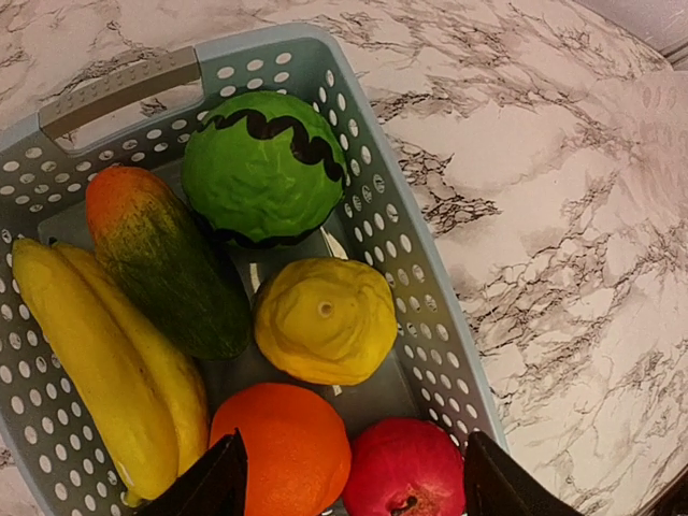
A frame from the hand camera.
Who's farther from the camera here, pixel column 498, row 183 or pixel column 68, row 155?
Of the pair pixel column 498, row 183 and pixel column 68, row 155, the one farther out is pixel column 498, row 183.

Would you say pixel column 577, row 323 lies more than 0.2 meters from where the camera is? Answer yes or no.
yes

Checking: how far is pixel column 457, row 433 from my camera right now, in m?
From where the picture was taken, pixel column 457, row 433 is about 0.186 meters away.

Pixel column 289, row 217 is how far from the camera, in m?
The distance from the camera to pixel column 289, row 217 is 0.152 meters.

